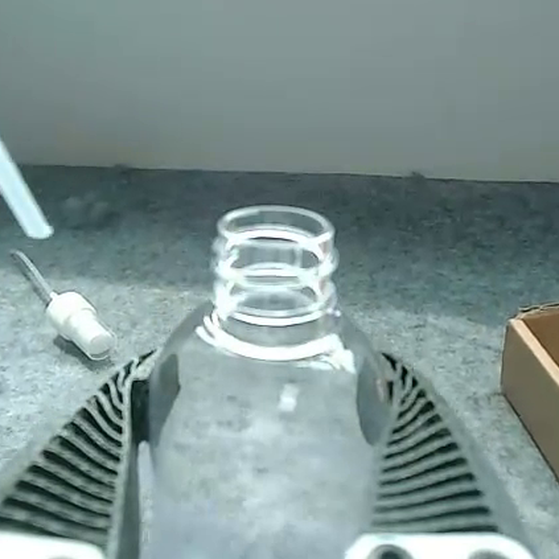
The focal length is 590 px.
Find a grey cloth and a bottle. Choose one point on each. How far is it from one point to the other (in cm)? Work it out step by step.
Grey cloth: pixel (443, 257), depth ≈ 37.6 cm
Bottle: pixel (266, 412), depth ≈ 10.1 cm
Difference in the image plane ≈ 11.6 cm
Depth difference = 37.6 − 10.1 = 27.5 cm
Total distance = √(difference in the image plane² + depth difference²) = √(11.6² + 27.5²) = 29.8 cm
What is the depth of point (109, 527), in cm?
8.4
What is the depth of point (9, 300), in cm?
37.4
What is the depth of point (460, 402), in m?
0.28
